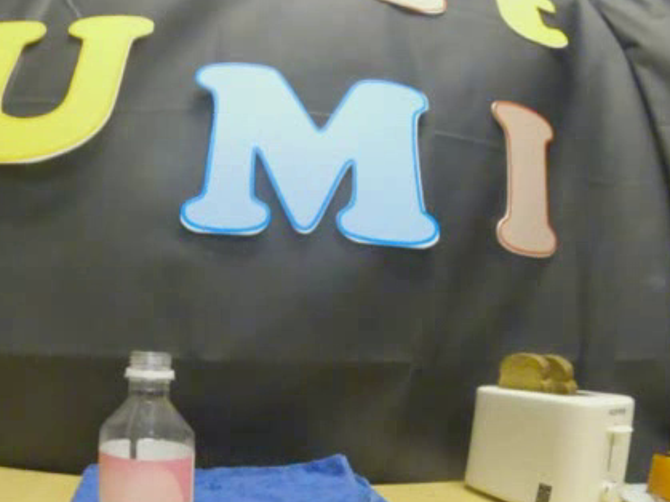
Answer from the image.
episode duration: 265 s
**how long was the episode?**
265 s

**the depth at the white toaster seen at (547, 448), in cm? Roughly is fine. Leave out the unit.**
49

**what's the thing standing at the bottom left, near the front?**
It's a clear plastic bottle with no cap on.

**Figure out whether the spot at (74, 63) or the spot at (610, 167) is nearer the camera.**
spot at (74, 63)

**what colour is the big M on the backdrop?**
light blue

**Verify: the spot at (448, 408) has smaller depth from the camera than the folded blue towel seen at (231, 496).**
Nope.

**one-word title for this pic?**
Breakfast

